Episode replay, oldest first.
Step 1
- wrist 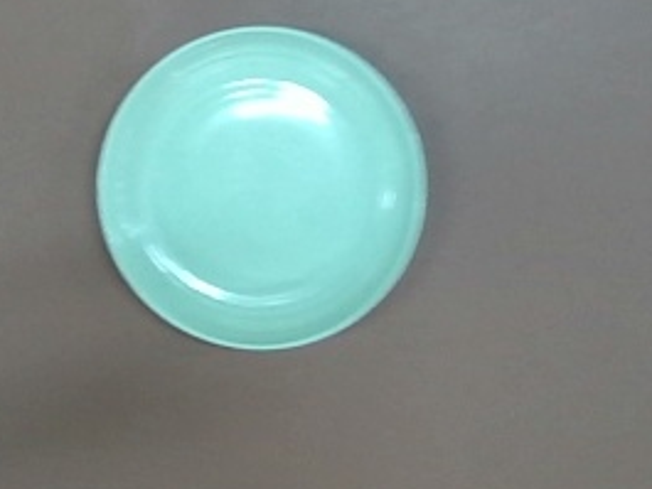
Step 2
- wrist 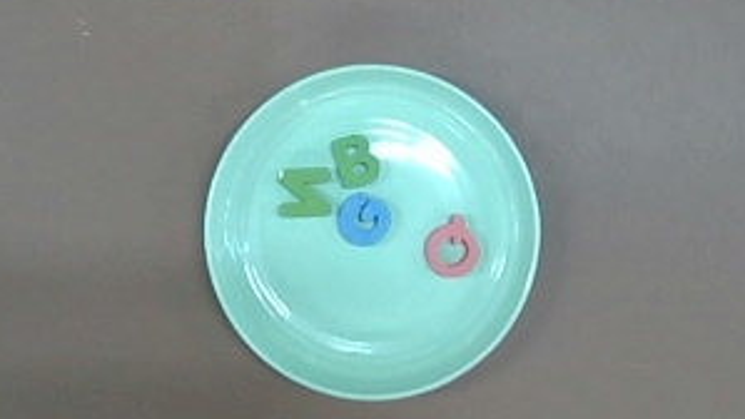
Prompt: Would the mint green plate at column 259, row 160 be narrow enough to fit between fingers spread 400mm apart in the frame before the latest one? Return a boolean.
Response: true

